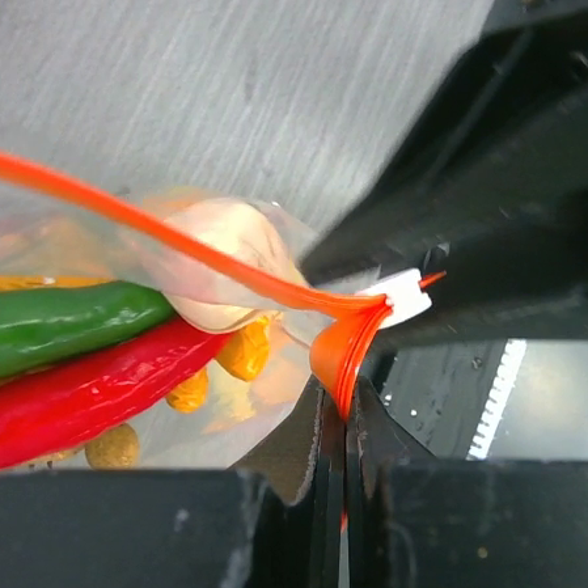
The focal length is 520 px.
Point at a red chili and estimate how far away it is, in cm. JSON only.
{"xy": [51, 411], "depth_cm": 20.4}
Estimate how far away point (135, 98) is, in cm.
31.6
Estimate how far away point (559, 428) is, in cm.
50.8
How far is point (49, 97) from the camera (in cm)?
29.4
